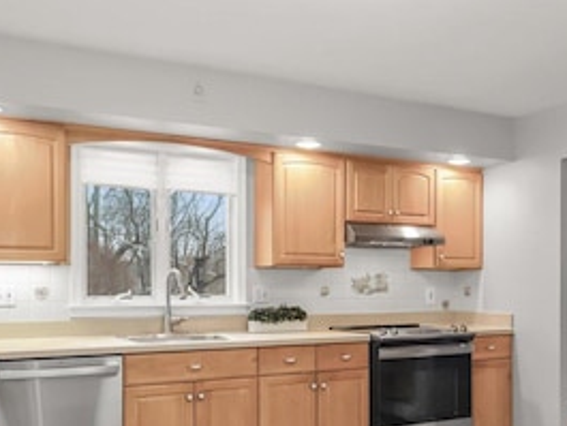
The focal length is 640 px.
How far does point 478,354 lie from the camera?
14.8 feet

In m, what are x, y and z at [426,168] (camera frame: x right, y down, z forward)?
(1.10, -0.33, 4.92)

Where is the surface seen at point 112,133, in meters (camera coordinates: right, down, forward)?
(-1.01, -0.46, 3.98)

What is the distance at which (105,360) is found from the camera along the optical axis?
3.43m

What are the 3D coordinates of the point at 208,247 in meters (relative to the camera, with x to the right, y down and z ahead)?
(-0.51, 0.25, 4.51)

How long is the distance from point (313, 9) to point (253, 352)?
1937 mm

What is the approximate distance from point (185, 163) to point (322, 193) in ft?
3.13

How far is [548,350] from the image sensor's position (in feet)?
14.4

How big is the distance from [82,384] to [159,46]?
1.83 m

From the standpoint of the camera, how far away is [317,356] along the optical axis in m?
3.99

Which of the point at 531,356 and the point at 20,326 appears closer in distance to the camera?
the point at 20,326

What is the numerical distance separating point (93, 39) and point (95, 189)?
108cm

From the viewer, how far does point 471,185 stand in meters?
5.10

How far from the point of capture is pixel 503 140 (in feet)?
16.0

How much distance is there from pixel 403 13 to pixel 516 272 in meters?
2.47

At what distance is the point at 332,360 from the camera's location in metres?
4.03

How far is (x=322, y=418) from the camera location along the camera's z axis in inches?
155

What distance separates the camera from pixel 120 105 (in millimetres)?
3647

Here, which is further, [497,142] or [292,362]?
[497,142]

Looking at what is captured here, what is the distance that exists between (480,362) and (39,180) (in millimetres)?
3162
